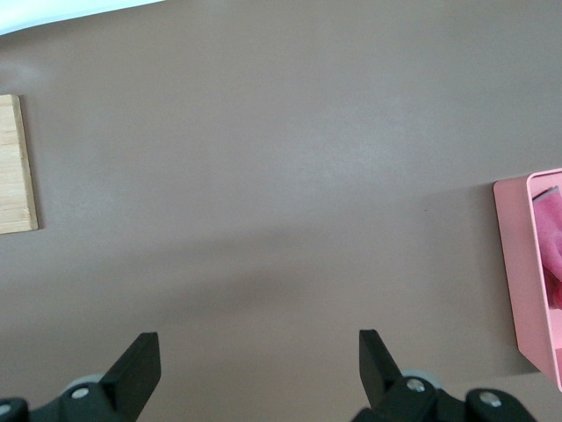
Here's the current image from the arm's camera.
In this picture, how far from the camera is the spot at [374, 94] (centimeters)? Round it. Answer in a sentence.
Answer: Looking through the camera, the spot at [374, 94] is about 57 cm away.
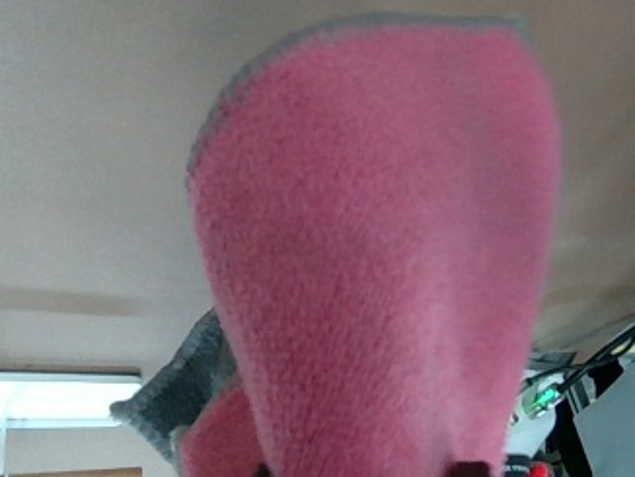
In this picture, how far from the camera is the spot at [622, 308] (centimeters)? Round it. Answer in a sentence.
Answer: Looking through the camera, the spot at [622, 308] is about 92 cm away.
